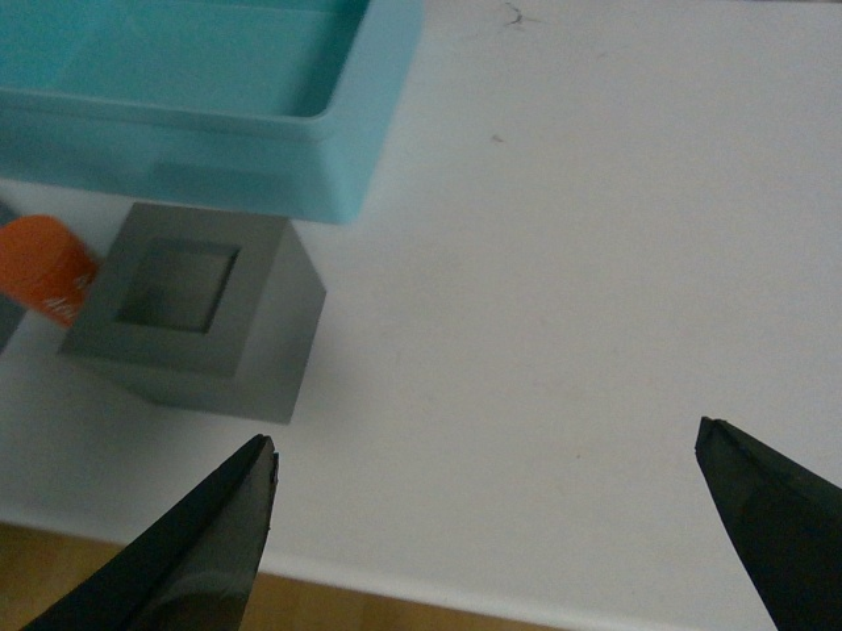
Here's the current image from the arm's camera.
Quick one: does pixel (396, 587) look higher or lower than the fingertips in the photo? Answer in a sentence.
Pixel (396, 587) is lower in the photo.
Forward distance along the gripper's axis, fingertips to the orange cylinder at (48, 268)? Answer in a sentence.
The axial distance from the jaws to the orange cylinder at (48, 268) is 17.1 cm.
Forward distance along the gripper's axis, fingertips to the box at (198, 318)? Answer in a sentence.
The axial distance from the jaws to the box at (198, 318) is 14.9 cm.
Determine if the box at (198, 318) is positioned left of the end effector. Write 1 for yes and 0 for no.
1
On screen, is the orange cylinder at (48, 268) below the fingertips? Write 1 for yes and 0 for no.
0.
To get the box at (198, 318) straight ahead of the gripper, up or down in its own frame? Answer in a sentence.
To aim directly at the box at (198, 318), the end effector must shift, in its own frame, down.
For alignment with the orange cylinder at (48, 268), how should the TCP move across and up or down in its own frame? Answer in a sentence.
The sideways and vertical offset from the gripper's axis to the orange cylinder at (48, 268) is 20.3 cm left and 4.1 cm down.
